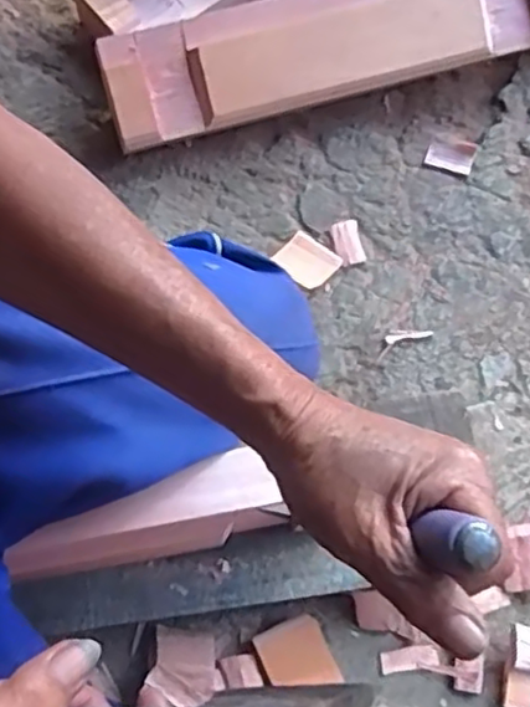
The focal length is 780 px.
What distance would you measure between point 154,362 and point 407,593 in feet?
0.507

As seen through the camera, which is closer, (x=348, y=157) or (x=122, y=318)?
(x=122, y=318)

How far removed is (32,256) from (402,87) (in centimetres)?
65.2

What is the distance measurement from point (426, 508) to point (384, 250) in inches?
19.95

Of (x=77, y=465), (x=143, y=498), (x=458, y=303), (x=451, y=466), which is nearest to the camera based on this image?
(x=451, y=466)

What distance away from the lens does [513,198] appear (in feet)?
2.779

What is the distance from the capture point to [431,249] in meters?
0.814

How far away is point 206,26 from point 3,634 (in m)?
0.602

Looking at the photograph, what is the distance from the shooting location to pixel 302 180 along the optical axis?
832mm

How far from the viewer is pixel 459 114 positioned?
88.9 centimetres

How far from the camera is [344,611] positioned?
26.64 inches

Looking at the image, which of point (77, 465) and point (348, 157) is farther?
point (348, 157)

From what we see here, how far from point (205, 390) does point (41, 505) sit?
0.557 feet

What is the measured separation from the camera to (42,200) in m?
0.349

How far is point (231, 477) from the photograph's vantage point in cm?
53.6

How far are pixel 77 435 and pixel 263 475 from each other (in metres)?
0.137

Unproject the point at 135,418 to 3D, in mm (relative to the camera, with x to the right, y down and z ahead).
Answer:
(-82, 41, 484)

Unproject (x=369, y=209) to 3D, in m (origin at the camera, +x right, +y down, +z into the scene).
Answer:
(0.106, -0.150, 0.825)

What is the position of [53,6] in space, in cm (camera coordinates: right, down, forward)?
(-24.7, -40.5, 88.3)

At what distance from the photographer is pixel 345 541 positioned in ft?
1.113

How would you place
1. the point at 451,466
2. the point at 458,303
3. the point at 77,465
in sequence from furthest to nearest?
the point at 458,303, the point at 77,465, the point at 451,466

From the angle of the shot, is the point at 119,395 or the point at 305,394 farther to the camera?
the point at 119,395

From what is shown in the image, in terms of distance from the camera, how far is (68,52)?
2.861 feet
